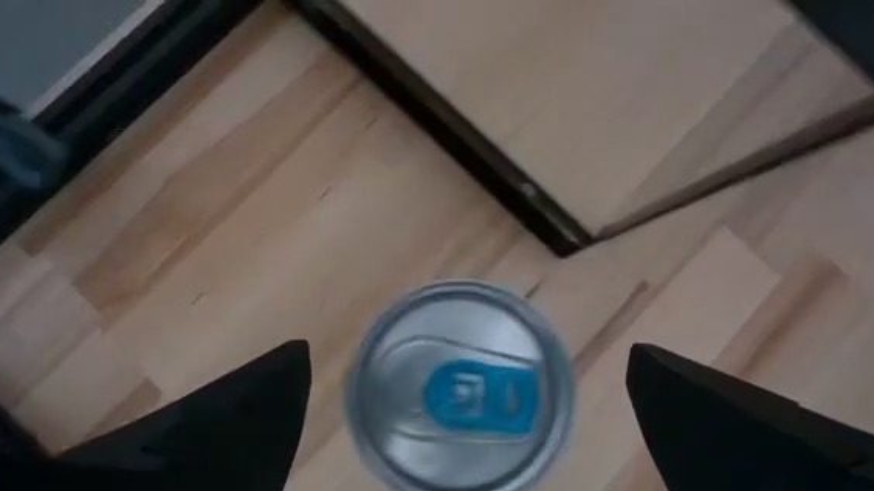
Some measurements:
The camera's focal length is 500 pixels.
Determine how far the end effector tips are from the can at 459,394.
About 7 millimetres
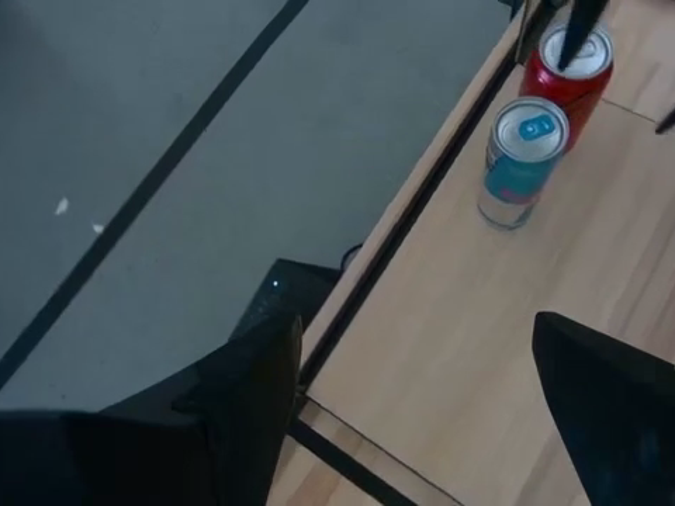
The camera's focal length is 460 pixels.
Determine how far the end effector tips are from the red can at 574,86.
About 302 millimetres
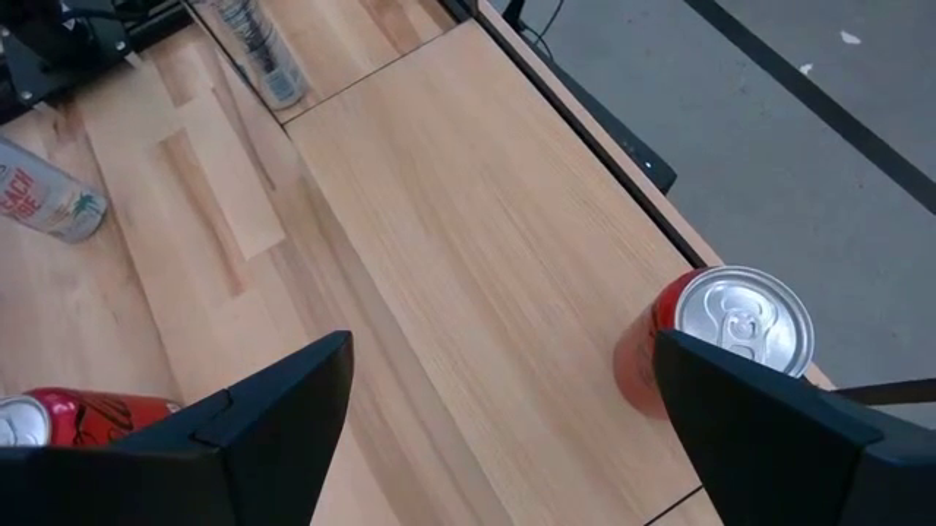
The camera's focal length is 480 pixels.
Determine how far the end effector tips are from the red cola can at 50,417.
About 298 millimetres
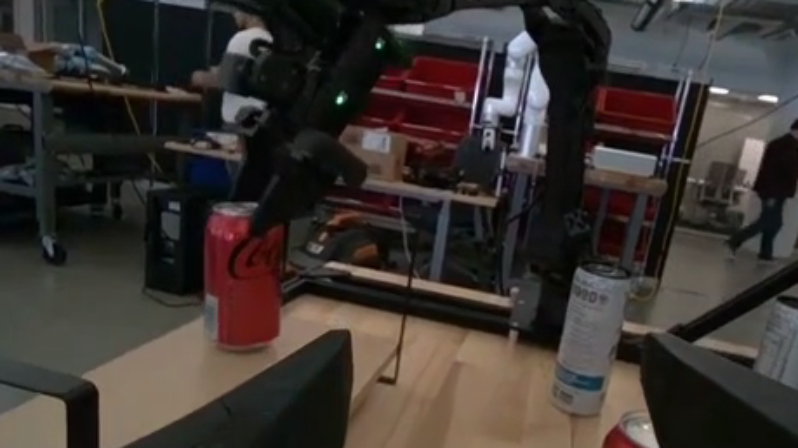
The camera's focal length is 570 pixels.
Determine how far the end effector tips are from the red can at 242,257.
About 426 millimetres
